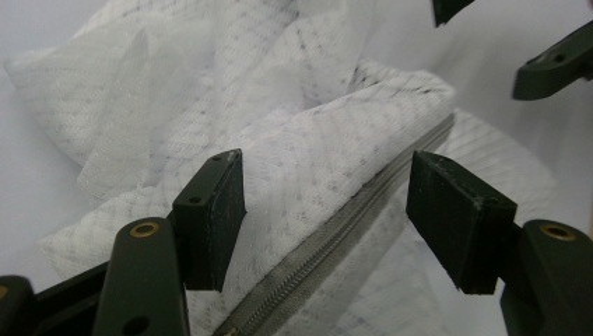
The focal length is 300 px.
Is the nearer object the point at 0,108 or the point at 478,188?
the point at 478,188

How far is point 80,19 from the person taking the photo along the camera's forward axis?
17.6 cm

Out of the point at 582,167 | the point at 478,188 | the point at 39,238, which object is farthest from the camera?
the point at 582,167

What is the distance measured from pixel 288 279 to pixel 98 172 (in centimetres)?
8.8

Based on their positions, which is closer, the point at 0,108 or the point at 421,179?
the point at 421,179

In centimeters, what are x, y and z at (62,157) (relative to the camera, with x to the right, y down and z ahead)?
(-10.1, -0.5, 13.0)

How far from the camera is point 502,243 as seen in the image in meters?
0.067

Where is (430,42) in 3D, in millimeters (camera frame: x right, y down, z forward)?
(106, -100, 241)

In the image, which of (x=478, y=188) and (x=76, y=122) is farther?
(x=76, y=122)

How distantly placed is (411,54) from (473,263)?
20.0 centimetres

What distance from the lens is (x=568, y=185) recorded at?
0.211 m

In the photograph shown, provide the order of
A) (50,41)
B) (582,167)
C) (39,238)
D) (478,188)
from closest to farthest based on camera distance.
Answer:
(478,188) → (39,238) → (50,41) → (582,167)

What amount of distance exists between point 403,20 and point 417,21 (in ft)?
0.044

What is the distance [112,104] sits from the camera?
0.442 ft

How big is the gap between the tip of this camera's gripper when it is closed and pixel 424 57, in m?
0.171

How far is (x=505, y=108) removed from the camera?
228 mm

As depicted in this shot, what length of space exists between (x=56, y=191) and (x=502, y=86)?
0.973 ft

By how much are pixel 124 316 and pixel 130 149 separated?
0.096 meters

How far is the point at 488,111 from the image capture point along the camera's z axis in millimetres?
222

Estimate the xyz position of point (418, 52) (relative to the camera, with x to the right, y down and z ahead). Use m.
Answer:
(0.094, -0.089, 0.233)

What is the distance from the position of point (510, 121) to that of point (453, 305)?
14.5 centimetres

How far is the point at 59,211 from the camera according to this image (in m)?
0.127

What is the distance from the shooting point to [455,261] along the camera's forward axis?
71mm

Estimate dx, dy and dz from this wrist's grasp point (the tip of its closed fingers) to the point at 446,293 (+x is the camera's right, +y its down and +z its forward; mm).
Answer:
(71, 65, 51)

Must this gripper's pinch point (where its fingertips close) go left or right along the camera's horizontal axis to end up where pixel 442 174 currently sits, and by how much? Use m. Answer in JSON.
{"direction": "right", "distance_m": 0.028}

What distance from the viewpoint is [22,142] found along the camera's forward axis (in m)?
0.138

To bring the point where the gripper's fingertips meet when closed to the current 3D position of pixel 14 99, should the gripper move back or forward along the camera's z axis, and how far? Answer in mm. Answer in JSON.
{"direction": "forward", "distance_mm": 31}
